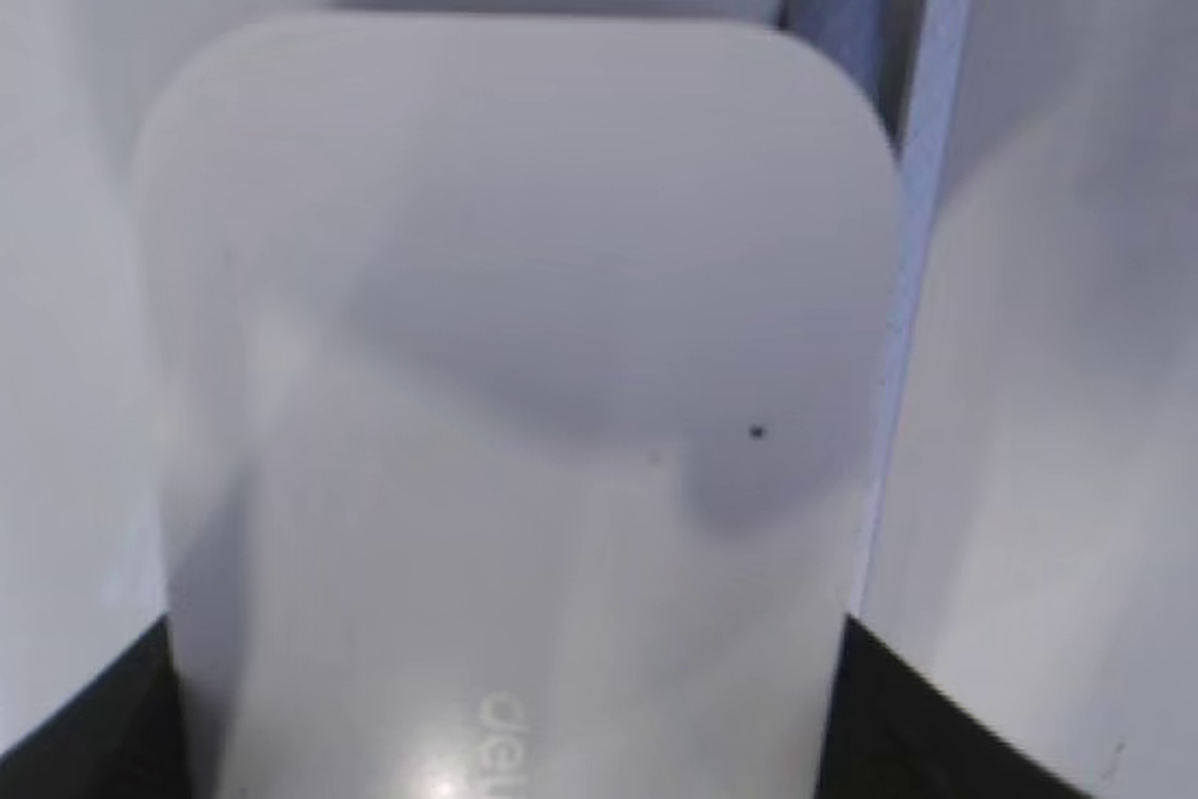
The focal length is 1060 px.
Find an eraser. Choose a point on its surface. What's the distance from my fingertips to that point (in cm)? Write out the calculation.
Where the fingertips would meet: pixel (498, 659), depth ≈ 12.1 cm
Eraser: pixel (517, 452), depth ≈ 8.7 cm
Forward = object depth - fingertip depth = 8.7 - 12.1 = -3.4 cm
Right of the fingertips ≈ 0.2 cm
Down from the fingertips ≈ -2.4 cm
Total distance = √(forward² + right² + down²) = √((-3.4)² + 0.2² + (-2.4)²) = 4.2 cm
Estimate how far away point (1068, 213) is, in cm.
13.3
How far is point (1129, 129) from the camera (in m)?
0.128
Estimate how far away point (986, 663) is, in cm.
16.9
